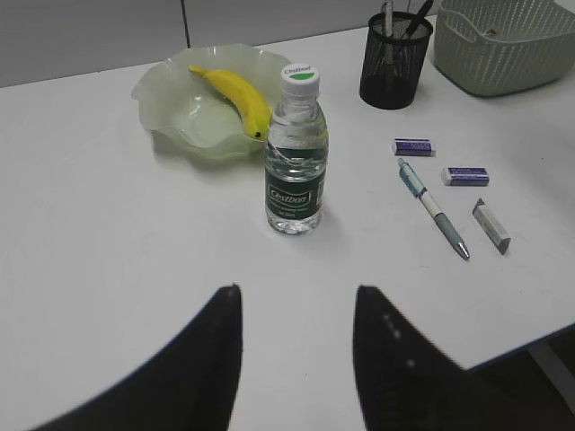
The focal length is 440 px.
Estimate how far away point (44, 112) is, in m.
0.580
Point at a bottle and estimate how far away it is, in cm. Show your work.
Location: (295, 153)
Endpoints: (266, 147), (328, 152)
Size in the image = sqrt((328 - 266)^2 + (152 - 147)^2) = 62 px
Physical size ≈ 5.5 cm
Distance from the camera = focal length * physical size / size in the image = 440 * 5.5 / 62 = 39.0 cm
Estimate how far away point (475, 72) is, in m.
0.600
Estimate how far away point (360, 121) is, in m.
0.585
